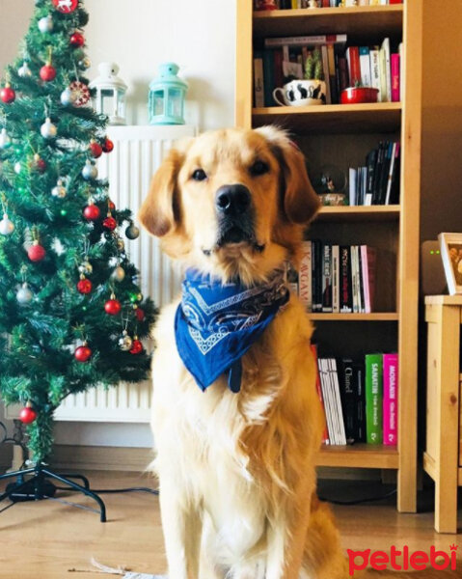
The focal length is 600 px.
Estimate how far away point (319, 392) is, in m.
2.047
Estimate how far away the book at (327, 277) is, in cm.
206.4
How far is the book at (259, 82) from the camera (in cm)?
207.2
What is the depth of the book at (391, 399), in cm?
201.8
